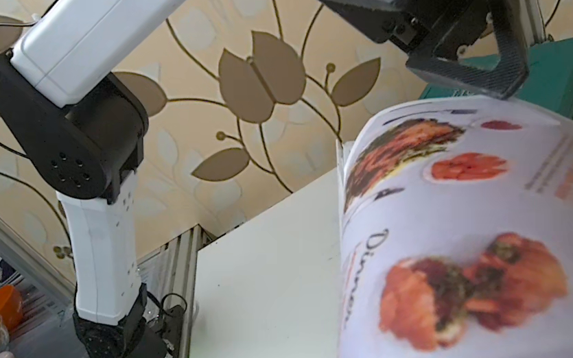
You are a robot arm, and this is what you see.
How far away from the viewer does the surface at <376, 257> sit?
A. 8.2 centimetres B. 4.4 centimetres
A
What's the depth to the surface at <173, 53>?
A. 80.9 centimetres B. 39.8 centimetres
A
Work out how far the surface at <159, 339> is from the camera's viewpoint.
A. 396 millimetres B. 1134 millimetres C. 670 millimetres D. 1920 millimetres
C
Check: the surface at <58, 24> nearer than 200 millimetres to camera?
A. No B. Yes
A
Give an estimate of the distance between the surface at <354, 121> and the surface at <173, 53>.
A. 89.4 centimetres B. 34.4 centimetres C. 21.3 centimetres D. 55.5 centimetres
B
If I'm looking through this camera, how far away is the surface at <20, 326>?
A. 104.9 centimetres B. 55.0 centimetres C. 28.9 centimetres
A
